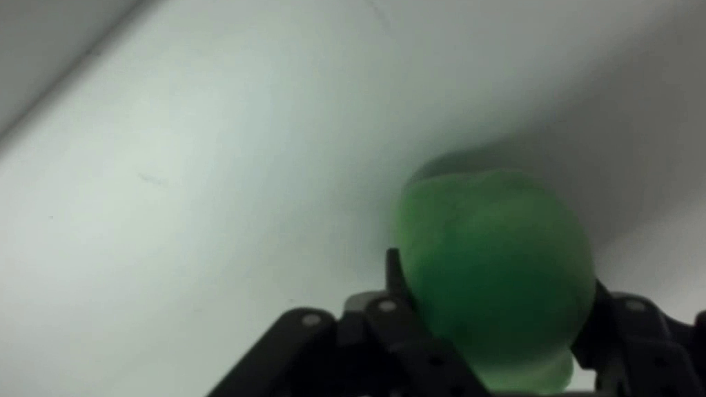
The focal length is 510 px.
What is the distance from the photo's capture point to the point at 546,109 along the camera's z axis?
167 millimetres

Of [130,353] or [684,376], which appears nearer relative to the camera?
[684,376]

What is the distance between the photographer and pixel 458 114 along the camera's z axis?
16.8 cm

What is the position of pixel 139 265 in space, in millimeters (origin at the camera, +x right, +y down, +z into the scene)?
(-78, 25, 190)

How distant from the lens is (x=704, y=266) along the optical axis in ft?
0.606

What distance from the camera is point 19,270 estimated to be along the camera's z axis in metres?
0.192

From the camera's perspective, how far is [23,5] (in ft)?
0.522

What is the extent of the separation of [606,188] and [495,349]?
0.085m

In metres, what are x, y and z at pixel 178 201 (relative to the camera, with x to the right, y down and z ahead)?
(-0.061, 0.001, 0.181)

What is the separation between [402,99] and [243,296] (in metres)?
0.094

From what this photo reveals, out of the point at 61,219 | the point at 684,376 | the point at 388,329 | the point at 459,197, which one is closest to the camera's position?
the point at 684,376

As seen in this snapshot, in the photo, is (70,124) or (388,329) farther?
(70,124)

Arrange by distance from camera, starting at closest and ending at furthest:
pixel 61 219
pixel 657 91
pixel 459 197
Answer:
pixel 459 197 → pixel 657 91 → pixel 61 219

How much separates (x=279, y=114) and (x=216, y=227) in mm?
47

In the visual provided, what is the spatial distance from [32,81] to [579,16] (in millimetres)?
174

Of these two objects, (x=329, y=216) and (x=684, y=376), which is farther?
(x=329, y=216)

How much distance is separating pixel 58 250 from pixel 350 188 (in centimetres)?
10.8

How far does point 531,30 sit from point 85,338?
7.76 inches

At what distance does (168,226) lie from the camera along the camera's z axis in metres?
0.184

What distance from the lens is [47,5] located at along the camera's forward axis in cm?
16.0

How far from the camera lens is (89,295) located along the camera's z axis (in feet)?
0.638

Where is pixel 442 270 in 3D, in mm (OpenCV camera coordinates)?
(23, 19, 128)

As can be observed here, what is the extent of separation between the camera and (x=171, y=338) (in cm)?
20.1
